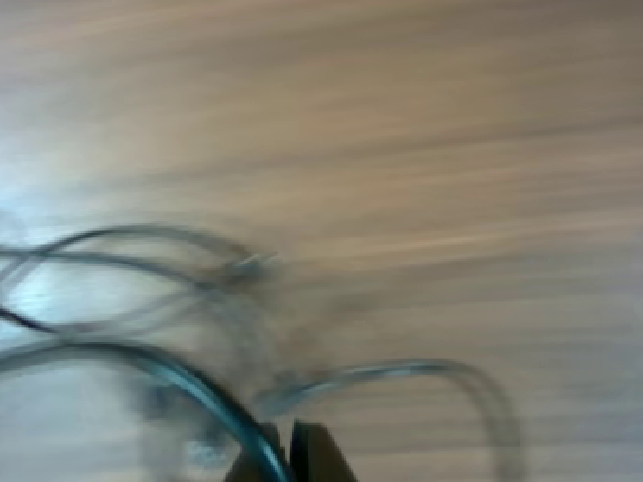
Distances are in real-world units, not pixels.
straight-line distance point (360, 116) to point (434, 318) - 0.098 m
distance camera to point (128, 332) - 0.259 m
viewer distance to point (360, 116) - 0.261 m
